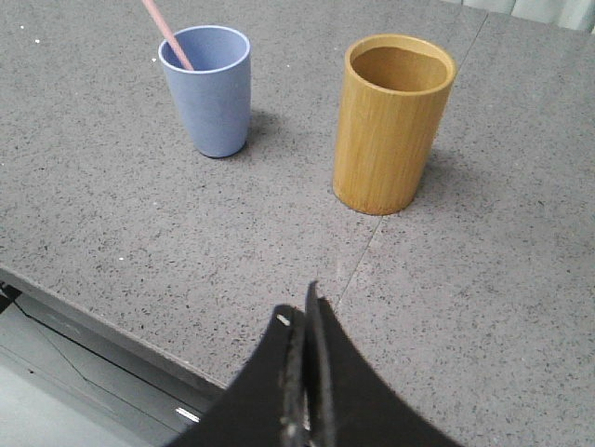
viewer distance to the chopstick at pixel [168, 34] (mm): 402
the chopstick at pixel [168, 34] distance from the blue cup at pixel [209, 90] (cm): 7
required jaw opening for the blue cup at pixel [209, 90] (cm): 7
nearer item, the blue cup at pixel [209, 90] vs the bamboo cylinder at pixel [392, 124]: bamboo cylinder
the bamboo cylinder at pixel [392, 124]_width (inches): 3
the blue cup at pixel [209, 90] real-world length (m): 0.12
